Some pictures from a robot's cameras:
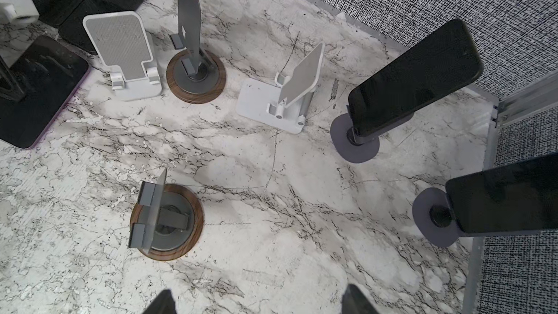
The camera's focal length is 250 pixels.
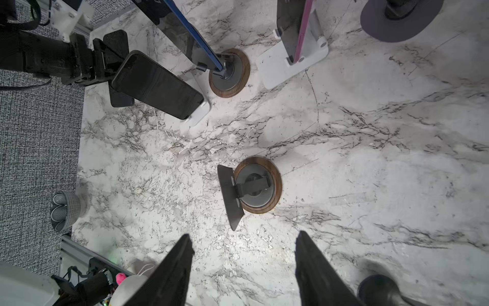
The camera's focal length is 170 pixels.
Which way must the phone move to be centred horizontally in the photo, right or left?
Right
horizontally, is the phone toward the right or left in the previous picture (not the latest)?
Right
